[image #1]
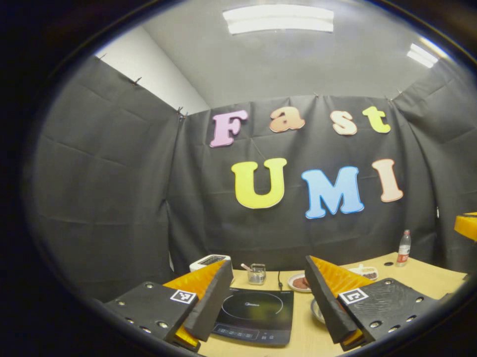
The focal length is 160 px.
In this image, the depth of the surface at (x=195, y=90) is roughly 232.3 cm.
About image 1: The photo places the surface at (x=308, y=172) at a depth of 91.8 cm.
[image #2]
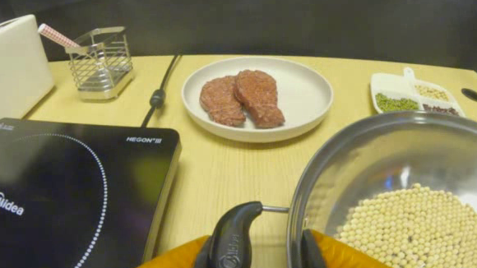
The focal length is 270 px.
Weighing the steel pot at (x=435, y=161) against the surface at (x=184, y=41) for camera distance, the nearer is the steel pot at (x=435, y=161).
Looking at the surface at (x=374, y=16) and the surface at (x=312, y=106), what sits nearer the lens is the surface at (x=312, y=106).
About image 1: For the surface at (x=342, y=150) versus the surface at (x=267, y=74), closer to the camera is the surface at (x=342, y=150).
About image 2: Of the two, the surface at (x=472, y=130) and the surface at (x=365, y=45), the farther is the surface at (x=365, y=45).
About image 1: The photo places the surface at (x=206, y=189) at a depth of 107.5 cm.
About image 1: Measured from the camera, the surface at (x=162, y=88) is 159.9 cm away.
